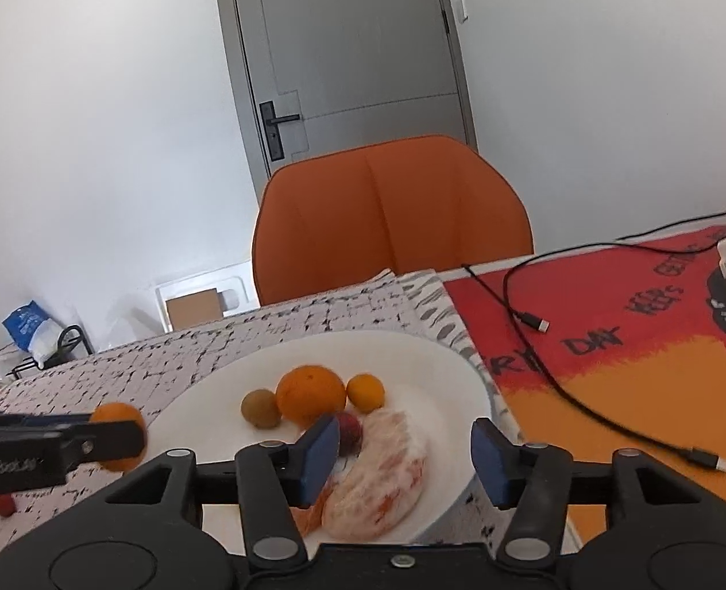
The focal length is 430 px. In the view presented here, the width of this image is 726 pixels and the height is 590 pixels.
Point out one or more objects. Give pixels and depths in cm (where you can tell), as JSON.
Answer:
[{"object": "brown-green round fruit", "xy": [261, 407], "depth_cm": 26.1}, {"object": "small orange fruit", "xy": [366, 392], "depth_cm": 25.2}, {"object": "dark red fruit", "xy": [351, 431]}, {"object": "peeled citrus", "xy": [386, 478], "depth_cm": 17.6}, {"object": "black cable", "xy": [557, 379]}, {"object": "orange-red mat", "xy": [649, 379], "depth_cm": 23.6}]

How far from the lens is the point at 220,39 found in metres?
1.410

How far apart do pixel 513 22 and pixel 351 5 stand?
706 mm

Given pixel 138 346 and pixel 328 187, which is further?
pixel 328 187

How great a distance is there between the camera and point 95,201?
1.567 metres

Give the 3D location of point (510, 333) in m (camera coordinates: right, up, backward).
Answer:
(0.119, -0.030, -0.332)

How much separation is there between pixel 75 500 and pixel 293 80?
5.215 ft

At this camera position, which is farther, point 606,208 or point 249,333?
point 606,208

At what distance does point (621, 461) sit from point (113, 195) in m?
1.923

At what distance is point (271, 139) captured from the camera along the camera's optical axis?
5.123 ft

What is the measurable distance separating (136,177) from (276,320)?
4.879 feet

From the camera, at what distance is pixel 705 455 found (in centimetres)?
15.8

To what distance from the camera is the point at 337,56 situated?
4.844 feet

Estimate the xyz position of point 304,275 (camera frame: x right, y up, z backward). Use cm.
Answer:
(-9.4, 3.2, -68.9)

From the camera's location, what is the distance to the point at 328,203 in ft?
2.382

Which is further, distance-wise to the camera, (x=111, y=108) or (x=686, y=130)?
(x=111, y=108)

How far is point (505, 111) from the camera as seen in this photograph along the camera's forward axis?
4.188 feet

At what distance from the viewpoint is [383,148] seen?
2.579ft
